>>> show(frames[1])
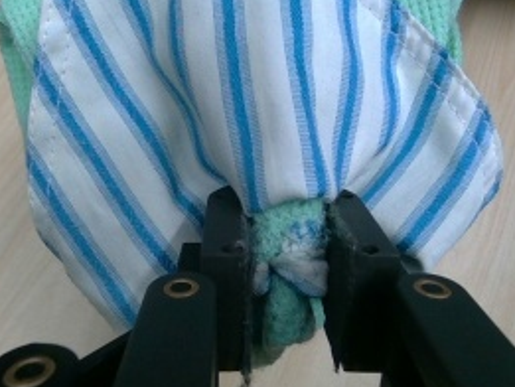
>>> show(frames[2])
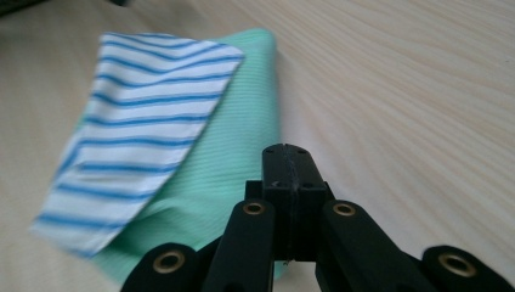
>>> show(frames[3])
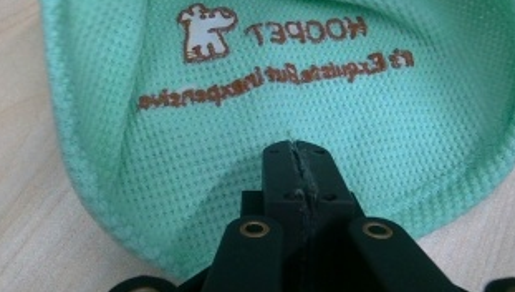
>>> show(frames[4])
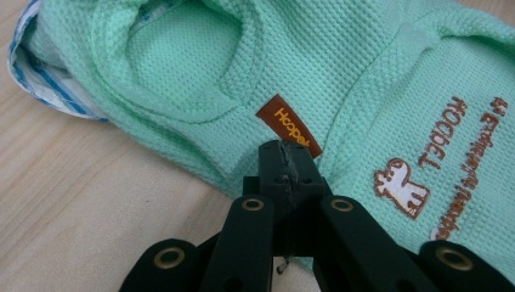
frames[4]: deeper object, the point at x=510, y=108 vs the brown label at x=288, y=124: the point at x=510, y=108
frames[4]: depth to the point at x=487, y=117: 0.13m
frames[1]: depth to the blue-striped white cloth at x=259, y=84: 0.09m
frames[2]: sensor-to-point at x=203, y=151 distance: 0.14m
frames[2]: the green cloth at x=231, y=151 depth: 0.13m
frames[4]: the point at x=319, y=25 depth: 0.12m
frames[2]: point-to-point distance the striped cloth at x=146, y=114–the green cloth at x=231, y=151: 0.06m
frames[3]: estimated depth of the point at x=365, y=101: 0.12m
